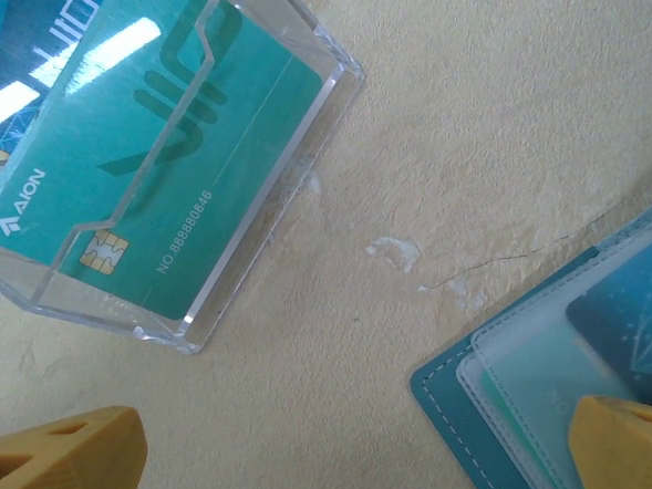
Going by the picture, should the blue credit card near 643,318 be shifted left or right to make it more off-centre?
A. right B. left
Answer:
A.
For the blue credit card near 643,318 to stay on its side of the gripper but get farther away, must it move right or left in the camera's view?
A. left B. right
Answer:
B.
